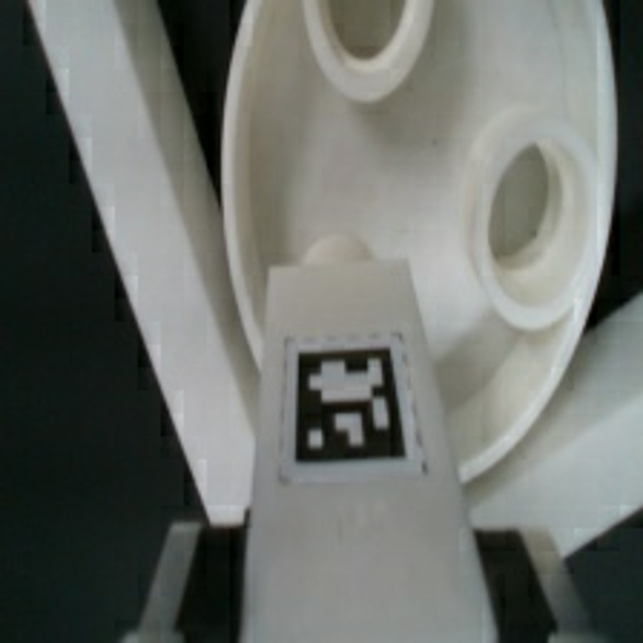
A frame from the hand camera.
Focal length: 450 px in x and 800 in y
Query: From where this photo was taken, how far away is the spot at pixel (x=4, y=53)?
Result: 0.149 m.
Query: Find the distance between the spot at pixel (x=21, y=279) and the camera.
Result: 0.163 m.
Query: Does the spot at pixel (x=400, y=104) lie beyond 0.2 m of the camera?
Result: No.
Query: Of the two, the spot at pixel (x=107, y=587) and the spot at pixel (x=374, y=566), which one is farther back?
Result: The spot at pixel (x=107, y=587).
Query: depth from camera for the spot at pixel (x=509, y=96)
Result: 0.136 m.
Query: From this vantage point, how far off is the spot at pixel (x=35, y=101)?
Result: 0.151 m.
